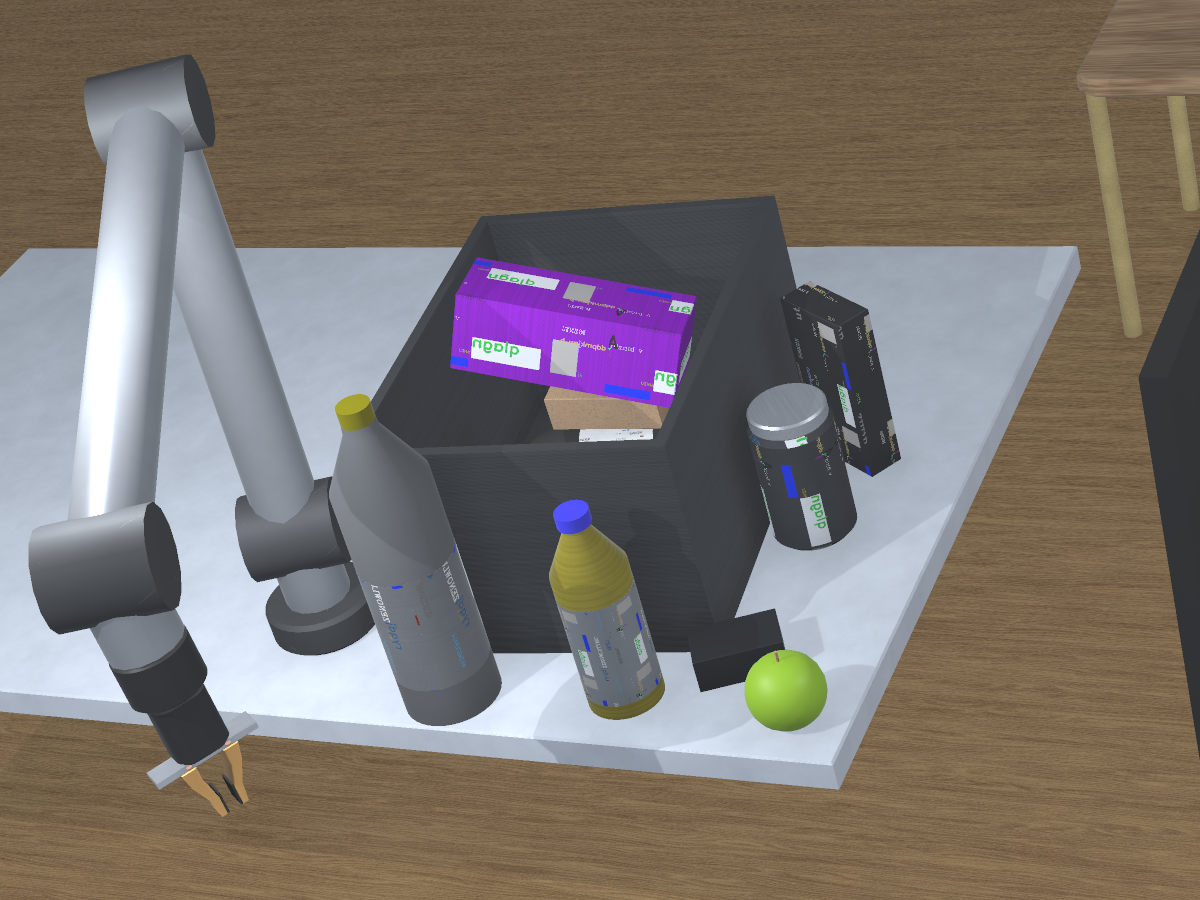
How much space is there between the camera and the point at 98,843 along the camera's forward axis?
12.637 ft

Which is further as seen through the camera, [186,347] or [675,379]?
[186,347]

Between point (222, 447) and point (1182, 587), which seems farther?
point (222, 447)

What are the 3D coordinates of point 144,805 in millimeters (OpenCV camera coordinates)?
(-653, 510, 3898)

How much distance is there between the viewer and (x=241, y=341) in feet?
7.729

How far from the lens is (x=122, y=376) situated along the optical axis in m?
2.051

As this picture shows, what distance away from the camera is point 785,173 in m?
4.991

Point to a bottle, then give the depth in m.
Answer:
(410, 571), 2.270 m

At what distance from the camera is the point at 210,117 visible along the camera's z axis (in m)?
2.303

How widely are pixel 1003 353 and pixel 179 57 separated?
85.9cm

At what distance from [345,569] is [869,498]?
19.15 inches

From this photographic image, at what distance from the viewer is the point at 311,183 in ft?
17.841

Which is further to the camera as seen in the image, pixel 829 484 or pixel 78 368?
pixel 78 368

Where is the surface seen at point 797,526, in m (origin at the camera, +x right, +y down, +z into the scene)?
(0.176, 0.068, 2.422)

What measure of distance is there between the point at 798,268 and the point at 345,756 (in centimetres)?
132.9

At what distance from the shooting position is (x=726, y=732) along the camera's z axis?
2.261m

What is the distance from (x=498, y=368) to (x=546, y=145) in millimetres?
2953

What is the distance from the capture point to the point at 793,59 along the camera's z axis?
537.1cm

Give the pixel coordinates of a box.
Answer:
(843, 372)
